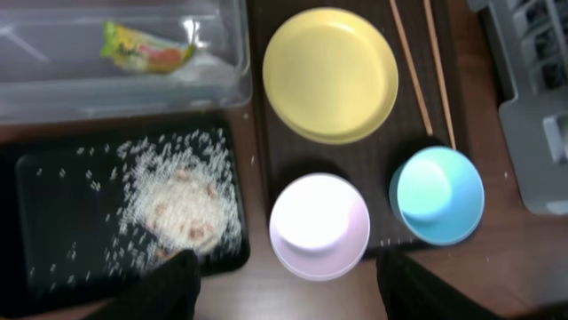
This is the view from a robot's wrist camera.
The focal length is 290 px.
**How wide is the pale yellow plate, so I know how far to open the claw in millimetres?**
~186 mm

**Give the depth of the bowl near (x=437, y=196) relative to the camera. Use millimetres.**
~403 mm

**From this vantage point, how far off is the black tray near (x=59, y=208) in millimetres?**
~339 mm

